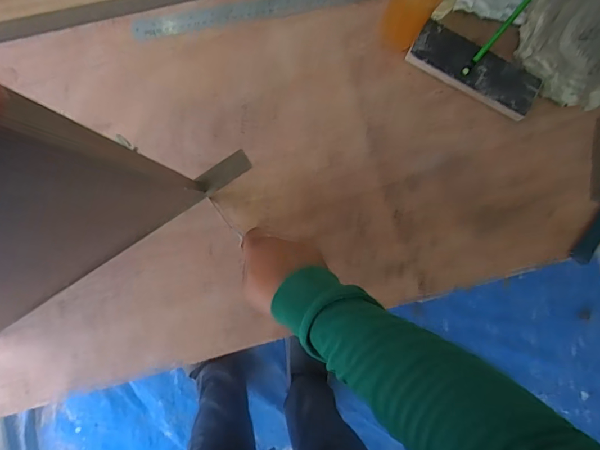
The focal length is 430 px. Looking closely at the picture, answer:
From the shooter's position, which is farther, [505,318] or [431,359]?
[505,318]

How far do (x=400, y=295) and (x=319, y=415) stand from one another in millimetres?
590

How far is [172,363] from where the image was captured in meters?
0.565

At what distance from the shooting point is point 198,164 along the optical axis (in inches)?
22.34

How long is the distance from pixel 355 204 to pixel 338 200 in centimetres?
2.3

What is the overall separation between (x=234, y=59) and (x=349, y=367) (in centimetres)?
40.8

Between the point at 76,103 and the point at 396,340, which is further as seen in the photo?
the point at 76,103

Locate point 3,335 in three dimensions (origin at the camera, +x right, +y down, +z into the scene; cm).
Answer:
(-37.4, 13.9, 54.3)

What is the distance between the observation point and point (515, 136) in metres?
0.587

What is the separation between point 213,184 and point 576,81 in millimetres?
507

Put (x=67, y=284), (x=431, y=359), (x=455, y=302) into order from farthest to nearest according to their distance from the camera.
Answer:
(x=455, y=302), (x=67, y=284), (x=431, y=359)

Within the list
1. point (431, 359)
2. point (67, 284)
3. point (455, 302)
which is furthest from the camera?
point (455, 302)

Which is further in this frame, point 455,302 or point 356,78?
point 455,302

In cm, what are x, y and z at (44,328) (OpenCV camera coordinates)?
(-32.5, 13.2, 54.9)

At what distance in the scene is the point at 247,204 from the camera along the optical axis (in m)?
0.571

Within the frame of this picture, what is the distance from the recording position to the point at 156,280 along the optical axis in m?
0.558

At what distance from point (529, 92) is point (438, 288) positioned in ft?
0.952

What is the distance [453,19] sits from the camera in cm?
58.4

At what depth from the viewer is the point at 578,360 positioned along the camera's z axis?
4.190ft

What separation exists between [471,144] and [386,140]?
11.6 cm

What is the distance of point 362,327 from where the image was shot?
373 millimetres

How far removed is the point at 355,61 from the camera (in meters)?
0.576

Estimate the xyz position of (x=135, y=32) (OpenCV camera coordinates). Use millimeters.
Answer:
(-215, -251, 564)
